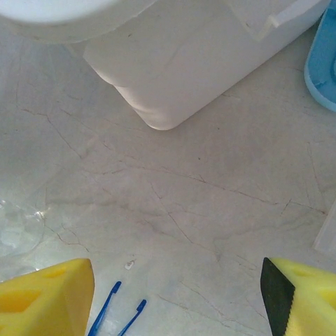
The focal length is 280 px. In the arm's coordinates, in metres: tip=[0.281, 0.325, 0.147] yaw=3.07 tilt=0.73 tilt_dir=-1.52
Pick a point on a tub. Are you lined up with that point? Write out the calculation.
Tub: at (183, 56)
Spot straight below the gripper: (195, 255)
Error right in the picture ≈ 0.003 m
Error up in the picture ≈ 0.104 m
Picture right, in the arm's axes = (cos(yaw), sin(yaw)) = (cos(3.07), sin(3.07)) = (-0.997, 0.072)
Picture up, in the arm's axes = (-sin(yaw), cos(yaw)) = (-0.072, -0.997)
Move = error right × picture right + error up × picture up = 0.003 × (-0.997, 0.072) + 0.104 × (-0.072, -0.997) = (-0.010, -0.103) m
Goal = tip + move = (0.281, 0.325) + (-0.010, -0.103) = (0.271, 0.222) m
Distance to move = √((-0.010)² + (-0.103)²) = 0.103 m
Lined up (within 0.02 m)? 0.103 ≥ 0.02, so no
